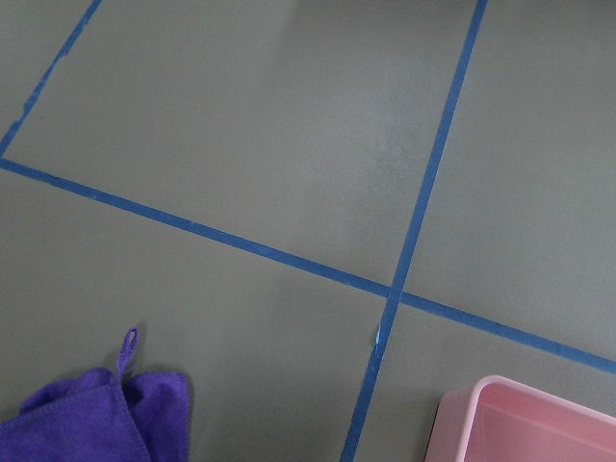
Judging by eye, pixel <408, 64> is 45.6 cm from the camera.
Along the camera's viewing axis, pixel <601, 80> is 44.5 cm out.
The distance from the camera to pixel <65, 88> is 45.5 cm.
The camera is separated from pixel <337, 194> by 41.1 cm.
The actual distance between pixel <501, 128> and pixel <444, 361> is close to 22.9 cm.
